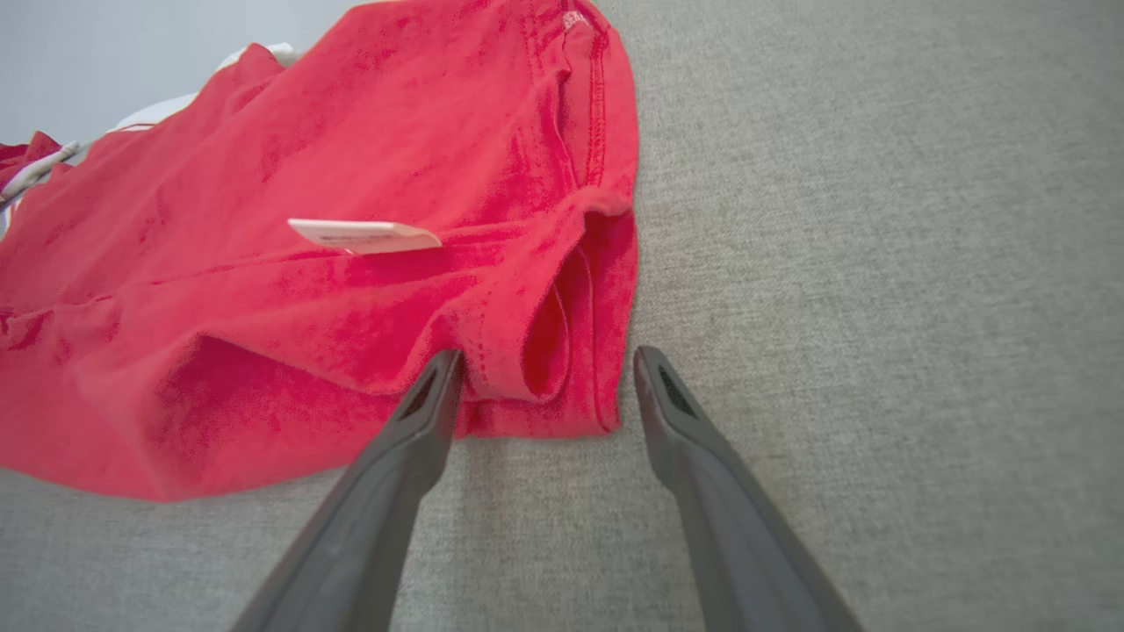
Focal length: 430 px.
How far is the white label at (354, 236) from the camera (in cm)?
13.8
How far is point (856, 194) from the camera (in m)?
0.12
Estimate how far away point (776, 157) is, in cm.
13.1
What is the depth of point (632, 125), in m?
0.15
